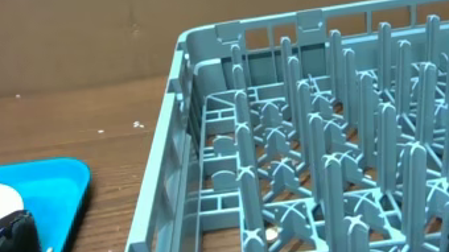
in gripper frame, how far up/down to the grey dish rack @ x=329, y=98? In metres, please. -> 0.157 down
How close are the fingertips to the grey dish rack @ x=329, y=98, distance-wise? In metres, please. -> 0.419
